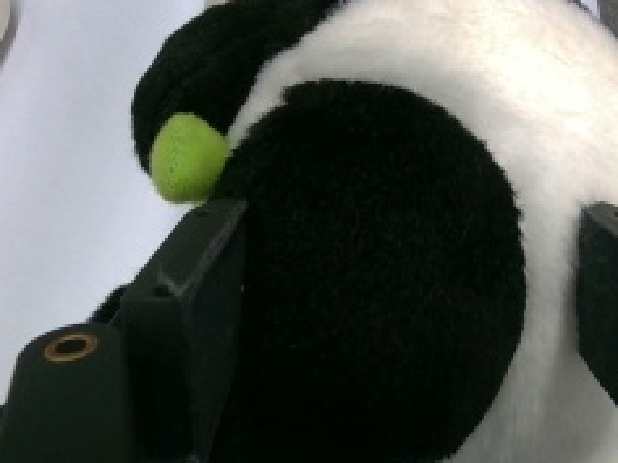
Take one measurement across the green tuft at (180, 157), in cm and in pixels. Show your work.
Real size ≈ 1.5 cm
Endpoints: (155, 144), (218, 176)
Apparent size = √((218 − 155)² + (176 − 144)²) = 71 px
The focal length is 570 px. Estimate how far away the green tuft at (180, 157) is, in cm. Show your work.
Depth = focal length × real size / apparent size = 570 × 1.5 / 71 = 12.0 cm
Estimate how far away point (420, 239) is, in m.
0.114
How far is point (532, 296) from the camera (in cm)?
10.1
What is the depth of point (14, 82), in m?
0.274
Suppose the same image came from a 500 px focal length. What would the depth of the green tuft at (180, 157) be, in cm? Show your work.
Depth = focal length × real size / apparent size = 500 × 1.5 / 71 = 10.6 cm
